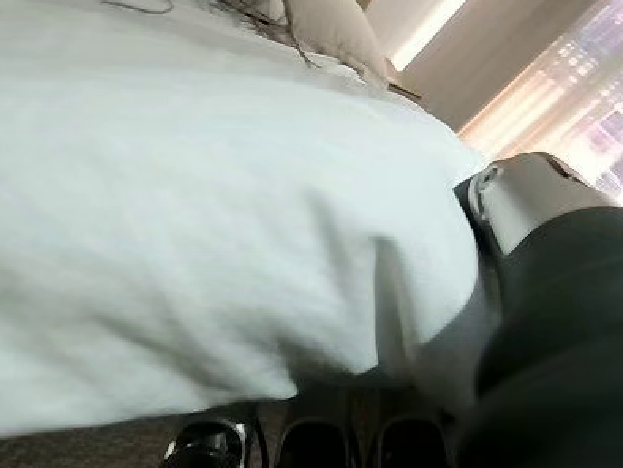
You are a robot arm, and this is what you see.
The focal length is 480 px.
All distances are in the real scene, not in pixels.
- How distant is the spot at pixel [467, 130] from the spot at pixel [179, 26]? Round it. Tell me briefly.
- My estimate is 8ft.
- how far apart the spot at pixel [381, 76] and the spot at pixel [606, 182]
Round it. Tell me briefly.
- About 5ft apart.
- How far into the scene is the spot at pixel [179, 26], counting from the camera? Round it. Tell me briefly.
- About 3ft from the camera.
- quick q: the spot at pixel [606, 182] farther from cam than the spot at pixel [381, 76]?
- Yes
